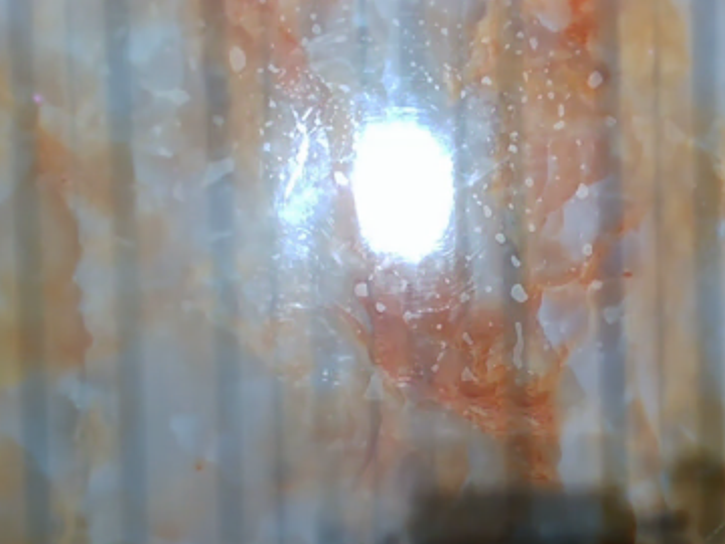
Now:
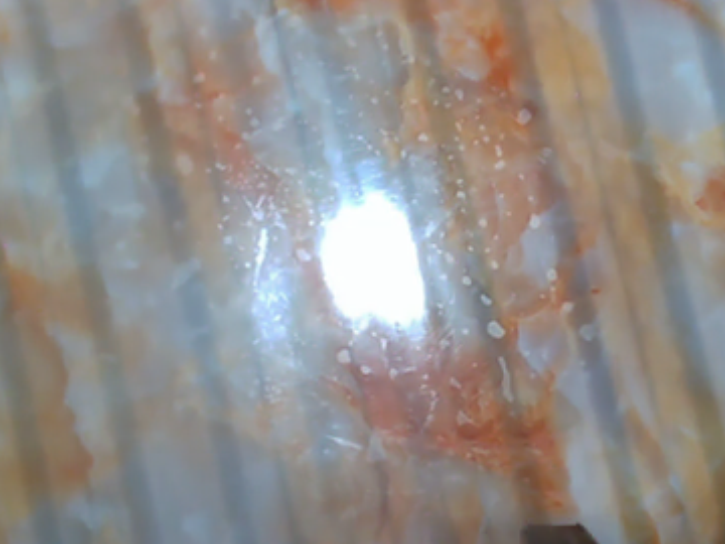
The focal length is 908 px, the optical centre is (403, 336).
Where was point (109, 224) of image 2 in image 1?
[149, 106]
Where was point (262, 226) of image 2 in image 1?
[304, 140]
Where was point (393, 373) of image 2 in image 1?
[407, 317]
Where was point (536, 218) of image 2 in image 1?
[584, 188]
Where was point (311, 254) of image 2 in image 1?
[347, 179]
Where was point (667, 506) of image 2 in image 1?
[651, 501]
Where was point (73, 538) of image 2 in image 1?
[59, 415]
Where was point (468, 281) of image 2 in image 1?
[501, 238]
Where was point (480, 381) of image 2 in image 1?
[492, 342]
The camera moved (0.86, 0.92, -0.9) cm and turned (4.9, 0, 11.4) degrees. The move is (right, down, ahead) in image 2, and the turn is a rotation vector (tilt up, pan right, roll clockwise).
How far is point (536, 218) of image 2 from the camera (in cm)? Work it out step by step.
Same point in image 1: (584, 188)
Lens distortion: small
Corrected for the turn = (584, 188) rotated by (-4.9, 0, -11.4) degrees = (557, 234)
Parallax in x = 557 - 536 = 21 px
Pixels from centre = 557 - 403 = 154 px
Depth = (focal length * move right - pixels from centre * move ahead) / parallax = (908 * 0.86 - 154 * (-0.9)) / 21 = (780.88 - (-138.6)) / 21 = 919.48 / 21 = 43.8 cm
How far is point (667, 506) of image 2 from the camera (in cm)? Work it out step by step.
Same point in image 1: (651, 501)
Lens distortion: small
Corrected for the turn = (651, 501) rotated by (-4.9, 0, -11.4) degrees = (691, 528)
Parallax in x = 691 - 667 = 24 px
Pixels from centre = 691 - 403 = 288 px
Depth = (focal length * move right - pixels from centre * move ahead) / parallax = (908 * 0.86 - 288 * (-0.9)) / 24 = (780.88 - (-259.2)) / 24 = 1040.08 / 24 = 43.3 cm
